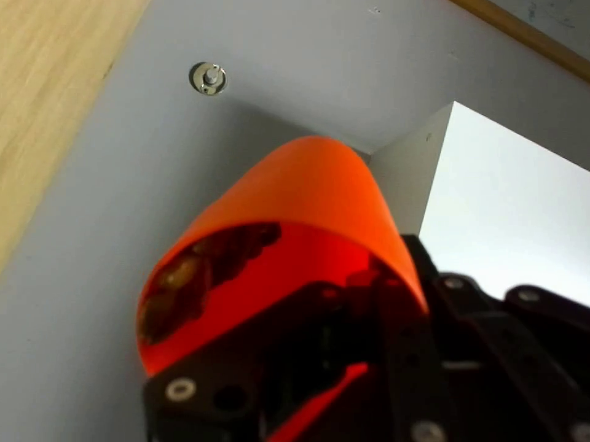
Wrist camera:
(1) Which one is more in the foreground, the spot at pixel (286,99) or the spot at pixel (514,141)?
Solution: the spot at pixel (514,141)
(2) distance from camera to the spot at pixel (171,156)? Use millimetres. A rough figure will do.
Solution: 908 millimeters
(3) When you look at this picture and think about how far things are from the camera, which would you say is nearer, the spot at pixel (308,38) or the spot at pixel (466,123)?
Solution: the spot at pixel (466,123)
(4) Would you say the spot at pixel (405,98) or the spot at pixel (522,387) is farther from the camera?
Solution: the spot at pixel (405,98)
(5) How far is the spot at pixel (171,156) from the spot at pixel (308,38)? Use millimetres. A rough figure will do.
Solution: 429 millimeters
